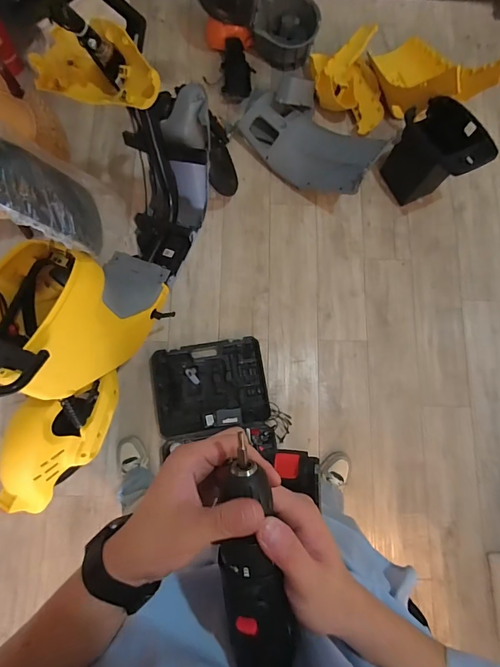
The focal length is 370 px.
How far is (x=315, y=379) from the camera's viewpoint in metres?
1.469

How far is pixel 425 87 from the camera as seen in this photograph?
1366 mm

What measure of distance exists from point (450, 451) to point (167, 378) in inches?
44.63

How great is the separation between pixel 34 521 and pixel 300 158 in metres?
1.672

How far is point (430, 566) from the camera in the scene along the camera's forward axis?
1.403 m

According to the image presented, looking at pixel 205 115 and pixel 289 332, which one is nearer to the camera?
pixel 205 115

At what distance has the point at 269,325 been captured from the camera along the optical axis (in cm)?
149.2

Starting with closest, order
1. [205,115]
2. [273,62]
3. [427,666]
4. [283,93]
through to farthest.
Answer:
1. [427,666]
2. [205,115]
3. [283,93]
4. [273,62]

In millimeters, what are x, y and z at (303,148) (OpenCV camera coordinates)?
(214, -745, 1517)

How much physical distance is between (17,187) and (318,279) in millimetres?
1110

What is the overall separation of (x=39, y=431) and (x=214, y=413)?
1.905 ft

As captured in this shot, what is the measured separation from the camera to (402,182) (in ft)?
5.010

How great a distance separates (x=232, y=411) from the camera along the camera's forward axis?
1380 mm

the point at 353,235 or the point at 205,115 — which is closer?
the point at 205,115

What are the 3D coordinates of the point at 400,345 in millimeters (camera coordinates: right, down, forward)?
(608, 50, 1529)

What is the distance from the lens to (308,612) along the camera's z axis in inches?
10.18

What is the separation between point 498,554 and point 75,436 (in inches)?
63.69

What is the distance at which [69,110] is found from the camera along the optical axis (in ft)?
5.077

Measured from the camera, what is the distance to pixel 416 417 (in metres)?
1.476

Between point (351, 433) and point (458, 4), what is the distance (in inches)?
76.79

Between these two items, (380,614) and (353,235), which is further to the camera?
(353,235)

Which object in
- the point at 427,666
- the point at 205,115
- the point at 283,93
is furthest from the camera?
the point at 283,93

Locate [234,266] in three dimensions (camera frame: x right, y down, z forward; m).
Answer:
(-0.067, -0.276, 1.533)
